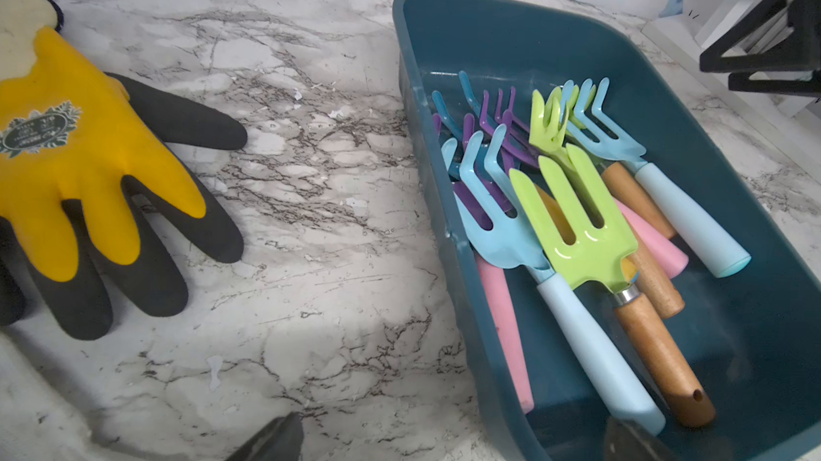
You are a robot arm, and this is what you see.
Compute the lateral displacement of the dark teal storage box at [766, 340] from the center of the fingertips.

I'd say 22.8 cm to the right.

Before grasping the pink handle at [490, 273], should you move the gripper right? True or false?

True.

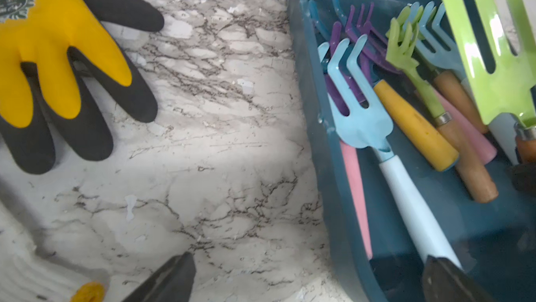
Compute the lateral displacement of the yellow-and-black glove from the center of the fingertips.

I'd say 19.9 cm to the left.

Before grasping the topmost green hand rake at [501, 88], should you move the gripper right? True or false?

True.

